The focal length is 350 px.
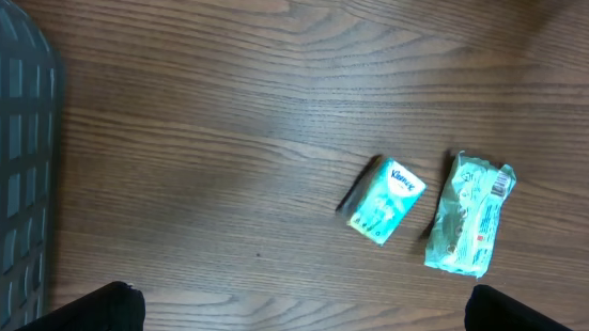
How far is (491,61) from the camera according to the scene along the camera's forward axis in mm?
348

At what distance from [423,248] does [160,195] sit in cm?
27.4

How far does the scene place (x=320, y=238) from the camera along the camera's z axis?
350 millimetres

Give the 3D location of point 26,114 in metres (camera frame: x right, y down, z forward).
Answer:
(-0.171, -0.032, 0.224)

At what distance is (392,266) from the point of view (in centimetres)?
36.7

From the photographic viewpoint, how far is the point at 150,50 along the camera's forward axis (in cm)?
30.2

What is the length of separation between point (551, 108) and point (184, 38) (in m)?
0.380

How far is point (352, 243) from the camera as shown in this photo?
356 millimetres

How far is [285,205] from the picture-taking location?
340 millimetres

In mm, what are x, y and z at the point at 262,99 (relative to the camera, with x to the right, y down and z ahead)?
(-29, -60, 321)

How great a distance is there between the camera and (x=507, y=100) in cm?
35.7

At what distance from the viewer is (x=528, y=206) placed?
0.381 m

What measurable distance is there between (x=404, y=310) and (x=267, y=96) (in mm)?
274

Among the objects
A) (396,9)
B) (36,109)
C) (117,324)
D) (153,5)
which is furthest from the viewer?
(396,9)

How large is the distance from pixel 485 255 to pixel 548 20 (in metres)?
0.249

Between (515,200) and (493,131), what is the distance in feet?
0.276

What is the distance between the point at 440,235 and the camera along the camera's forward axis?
34.5 cm

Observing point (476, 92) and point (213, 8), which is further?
point (476, 92)

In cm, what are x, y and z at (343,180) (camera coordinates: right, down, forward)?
(4.9, 1.6, 34.5)

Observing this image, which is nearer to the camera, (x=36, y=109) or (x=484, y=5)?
(x=36, y=109)

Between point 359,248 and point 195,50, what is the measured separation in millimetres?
248

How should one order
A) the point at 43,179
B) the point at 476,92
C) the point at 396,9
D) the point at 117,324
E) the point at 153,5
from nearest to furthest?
1. the point at 117,324
2. the point at 43,179
3. the point at 153,5
4. the point at 396,9
5. the point at 476,92

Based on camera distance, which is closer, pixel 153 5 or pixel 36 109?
pixel 36 109
